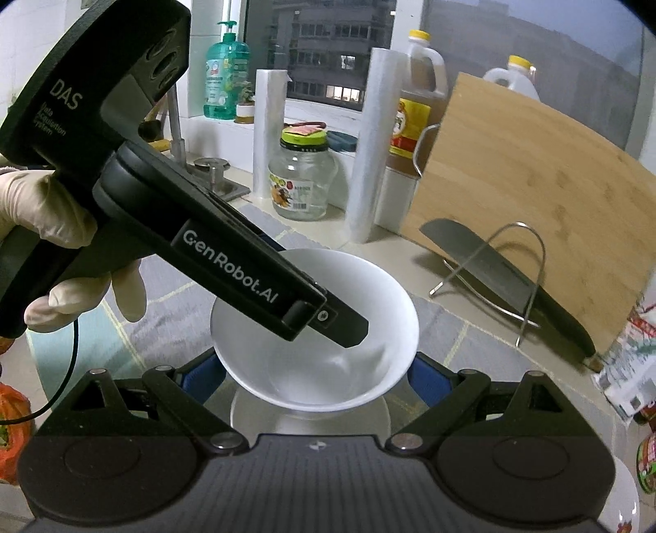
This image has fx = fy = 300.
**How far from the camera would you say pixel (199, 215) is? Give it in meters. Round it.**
Approximately 0.07 m.

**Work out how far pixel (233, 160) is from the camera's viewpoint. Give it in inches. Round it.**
I'd say 27 in.

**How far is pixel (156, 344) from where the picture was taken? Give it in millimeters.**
Estimated at 288 mm.

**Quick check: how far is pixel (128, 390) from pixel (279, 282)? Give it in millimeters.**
Best guess: 58 mm.

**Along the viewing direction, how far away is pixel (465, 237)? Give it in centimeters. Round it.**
Pixel (465, 237) sits about 35 cm away.

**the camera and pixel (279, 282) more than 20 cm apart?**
nope

